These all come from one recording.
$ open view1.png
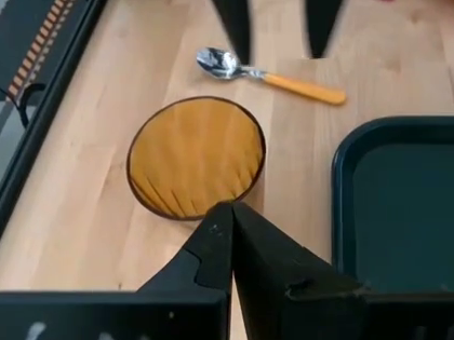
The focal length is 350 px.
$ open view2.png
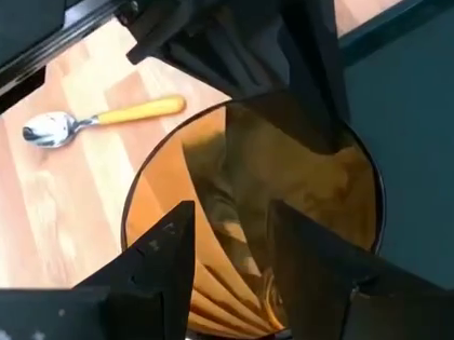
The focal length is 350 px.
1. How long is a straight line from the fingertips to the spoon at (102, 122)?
30.4 cm
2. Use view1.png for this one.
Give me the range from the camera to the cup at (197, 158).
25.0 cm
